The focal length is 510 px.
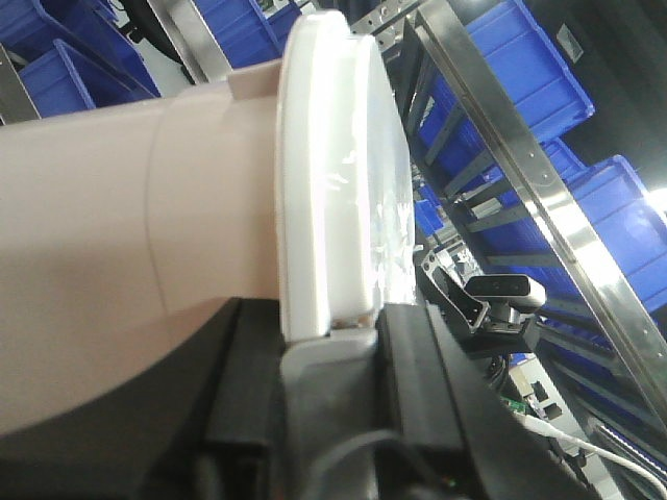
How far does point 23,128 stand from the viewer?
143 mm

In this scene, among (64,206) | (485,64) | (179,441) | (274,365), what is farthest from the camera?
(485,64)

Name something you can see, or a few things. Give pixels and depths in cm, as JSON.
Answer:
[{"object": "white bin", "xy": [103, 239], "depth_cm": 11.5}, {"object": "grey handle", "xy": [322, 374], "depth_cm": 9.5}]

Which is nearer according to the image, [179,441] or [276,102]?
[179,441]

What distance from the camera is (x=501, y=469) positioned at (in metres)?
0.07

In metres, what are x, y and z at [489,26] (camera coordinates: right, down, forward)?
(0.353, -0.424, 1.076)

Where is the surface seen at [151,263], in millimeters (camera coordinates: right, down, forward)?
(-38, 8, 114)

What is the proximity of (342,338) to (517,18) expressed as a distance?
3.782 feet

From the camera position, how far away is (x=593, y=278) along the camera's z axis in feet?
3.26

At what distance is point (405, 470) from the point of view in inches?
2.86

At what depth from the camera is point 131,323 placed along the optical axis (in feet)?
0.38

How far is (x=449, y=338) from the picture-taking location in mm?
97

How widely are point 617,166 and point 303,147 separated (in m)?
1.26

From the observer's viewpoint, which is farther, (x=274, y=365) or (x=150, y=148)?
(x=150, y=148)

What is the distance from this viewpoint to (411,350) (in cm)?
9.2

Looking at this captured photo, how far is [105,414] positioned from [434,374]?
0.05m

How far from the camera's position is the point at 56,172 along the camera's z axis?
119mm
